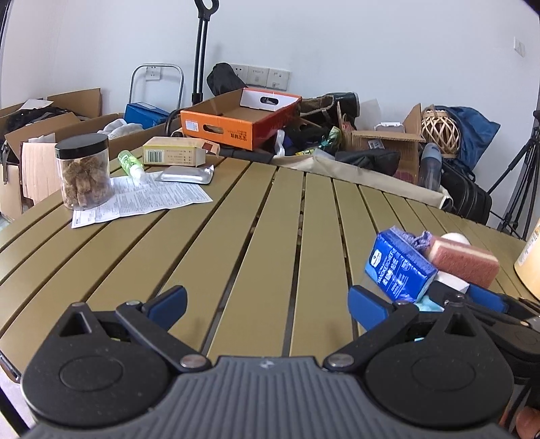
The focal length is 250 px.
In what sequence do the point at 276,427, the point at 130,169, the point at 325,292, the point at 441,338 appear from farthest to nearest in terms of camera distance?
the point at 130,169 → the point at 325,292 → the point at 441,338 → the point at 276,427

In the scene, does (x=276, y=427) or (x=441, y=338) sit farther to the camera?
(x=441, y=338)

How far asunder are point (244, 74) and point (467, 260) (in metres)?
1.048

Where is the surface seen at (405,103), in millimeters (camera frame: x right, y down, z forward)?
(584, -521, 872)

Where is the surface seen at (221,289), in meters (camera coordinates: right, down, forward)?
(-0.043, 0.059, 0.224)

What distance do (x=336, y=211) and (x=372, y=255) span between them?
0.506 feet

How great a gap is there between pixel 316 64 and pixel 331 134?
1.473 ft

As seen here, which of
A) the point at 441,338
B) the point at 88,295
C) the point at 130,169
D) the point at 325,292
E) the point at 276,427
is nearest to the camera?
the point at 276,427

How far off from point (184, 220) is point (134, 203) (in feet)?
0.290

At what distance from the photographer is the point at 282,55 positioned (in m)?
0.874

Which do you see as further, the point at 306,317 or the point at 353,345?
the point at 306,317

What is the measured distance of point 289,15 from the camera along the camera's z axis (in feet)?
2.541

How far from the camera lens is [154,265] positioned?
9.23 inches

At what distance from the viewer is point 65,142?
26.6cm

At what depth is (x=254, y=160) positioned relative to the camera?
589 millimetres

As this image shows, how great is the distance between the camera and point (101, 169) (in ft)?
0.972

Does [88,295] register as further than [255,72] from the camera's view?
No

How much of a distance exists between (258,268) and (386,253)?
0.134 m

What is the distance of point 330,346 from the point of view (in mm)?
185

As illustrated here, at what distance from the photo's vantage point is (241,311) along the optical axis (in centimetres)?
20.6

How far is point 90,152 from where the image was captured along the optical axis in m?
0.269

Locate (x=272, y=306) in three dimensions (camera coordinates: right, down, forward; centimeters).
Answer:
(0.4, 7.2, 21.6)

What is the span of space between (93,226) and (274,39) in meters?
0.997
